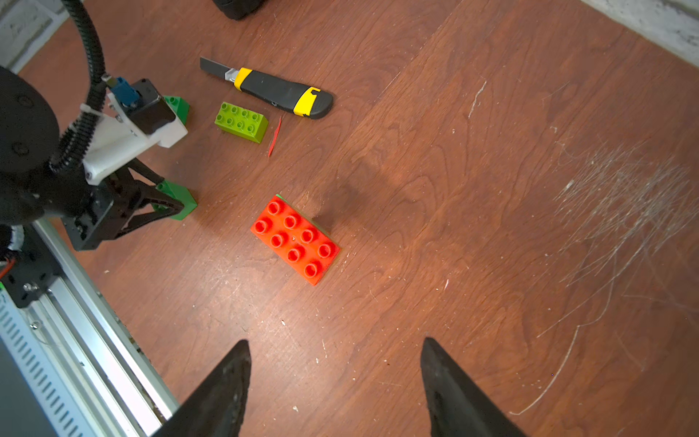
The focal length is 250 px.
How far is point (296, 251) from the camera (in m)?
0.172
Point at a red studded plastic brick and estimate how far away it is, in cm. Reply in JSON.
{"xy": [282, 228], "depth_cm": 18.0}
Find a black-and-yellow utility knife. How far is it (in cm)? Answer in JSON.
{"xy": [295, 97], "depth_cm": 32.2}
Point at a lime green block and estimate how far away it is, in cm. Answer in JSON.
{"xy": [241, 122], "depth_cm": 32.0}
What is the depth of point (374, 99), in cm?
32.7
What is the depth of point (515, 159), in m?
0.297
